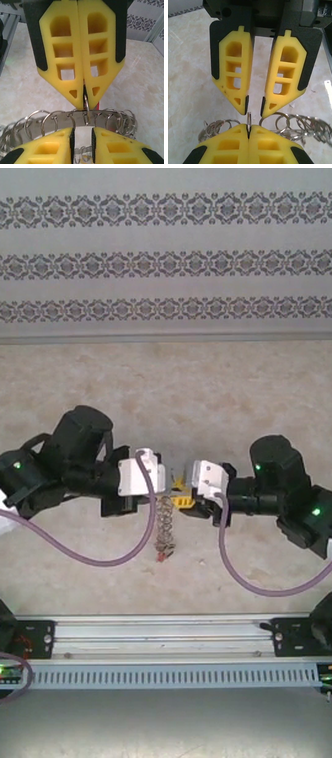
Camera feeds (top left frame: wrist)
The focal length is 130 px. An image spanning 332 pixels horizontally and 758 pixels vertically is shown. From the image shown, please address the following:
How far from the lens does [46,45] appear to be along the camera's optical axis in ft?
0.237

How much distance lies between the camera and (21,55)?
0.448m

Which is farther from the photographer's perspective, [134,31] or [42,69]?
[134,31]

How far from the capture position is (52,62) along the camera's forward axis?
2.96 inches

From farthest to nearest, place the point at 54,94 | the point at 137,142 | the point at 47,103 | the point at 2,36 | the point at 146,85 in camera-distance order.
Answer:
the point at 146,85
the point at 2,36
the point at 54,94
the point at 47,103
the point at 137,142

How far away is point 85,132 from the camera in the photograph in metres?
0.324

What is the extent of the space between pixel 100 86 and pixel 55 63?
0.031 metres

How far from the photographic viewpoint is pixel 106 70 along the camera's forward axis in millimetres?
83

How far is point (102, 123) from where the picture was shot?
103 mm

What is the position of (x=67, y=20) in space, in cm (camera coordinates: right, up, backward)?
(-0.8, 3.2, -7.1)

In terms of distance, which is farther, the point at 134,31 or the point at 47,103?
the point at 134,31

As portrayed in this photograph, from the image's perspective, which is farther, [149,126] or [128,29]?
[128,29]

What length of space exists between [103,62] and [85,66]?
13 millimetres

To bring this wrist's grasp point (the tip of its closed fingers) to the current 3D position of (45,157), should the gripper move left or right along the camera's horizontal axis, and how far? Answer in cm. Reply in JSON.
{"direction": "left", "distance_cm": 1.7}

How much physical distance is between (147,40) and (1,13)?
2.585 feet

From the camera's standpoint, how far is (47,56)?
0.074 m

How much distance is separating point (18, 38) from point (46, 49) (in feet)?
1.655

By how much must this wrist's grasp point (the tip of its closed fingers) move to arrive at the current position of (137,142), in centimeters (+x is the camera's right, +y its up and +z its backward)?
(2.8, 0.5, 2.4)

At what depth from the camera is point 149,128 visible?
0.376m

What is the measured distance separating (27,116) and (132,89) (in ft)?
1.137

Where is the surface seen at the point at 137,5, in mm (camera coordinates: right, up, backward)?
(274, 380, -664)

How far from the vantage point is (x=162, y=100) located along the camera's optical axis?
1.523ft

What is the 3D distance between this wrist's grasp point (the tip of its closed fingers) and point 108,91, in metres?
0.349

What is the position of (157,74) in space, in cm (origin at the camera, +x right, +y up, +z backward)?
(32.0, 3.1, -56.6)

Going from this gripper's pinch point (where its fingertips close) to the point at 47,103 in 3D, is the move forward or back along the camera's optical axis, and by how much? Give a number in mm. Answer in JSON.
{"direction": "forward", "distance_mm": 259}

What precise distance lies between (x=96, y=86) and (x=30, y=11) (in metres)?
0.054

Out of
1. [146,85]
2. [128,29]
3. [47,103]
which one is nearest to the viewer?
[47,103]
